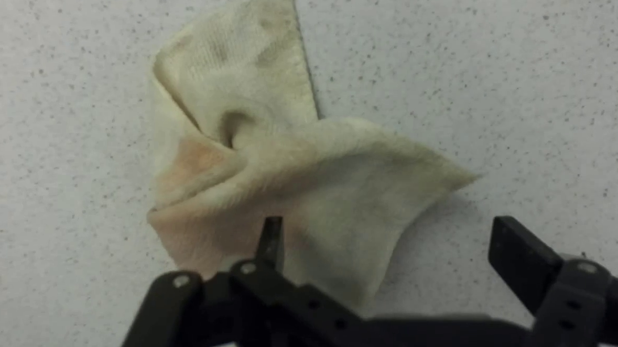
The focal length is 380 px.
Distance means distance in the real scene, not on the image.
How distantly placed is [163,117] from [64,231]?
114 millimetres

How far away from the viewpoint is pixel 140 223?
0.236 m

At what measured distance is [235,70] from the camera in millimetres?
190

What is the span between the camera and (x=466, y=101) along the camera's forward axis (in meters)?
0.194

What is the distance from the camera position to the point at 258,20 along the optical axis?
0.187m

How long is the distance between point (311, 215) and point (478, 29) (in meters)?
0.119

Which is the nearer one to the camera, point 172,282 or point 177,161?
point 172,282

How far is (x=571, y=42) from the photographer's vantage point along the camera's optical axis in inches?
7.13

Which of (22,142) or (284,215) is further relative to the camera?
(22,142)

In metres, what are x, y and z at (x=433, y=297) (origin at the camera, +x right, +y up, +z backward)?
(0.076, -0.076, -0.233)

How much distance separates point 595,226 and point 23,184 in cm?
33.2

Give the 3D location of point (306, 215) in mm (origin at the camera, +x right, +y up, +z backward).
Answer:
(-1, -21, -188)

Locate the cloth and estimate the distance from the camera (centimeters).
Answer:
(288, 168), 17.4 centimeters

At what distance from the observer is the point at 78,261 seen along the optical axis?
0.249 m

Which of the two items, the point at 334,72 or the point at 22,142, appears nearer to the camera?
the point at 334,72

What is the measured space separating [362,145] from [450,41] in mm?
68

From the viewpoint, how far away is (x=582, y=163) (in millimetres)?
199

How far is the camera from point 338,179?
7.17 inches
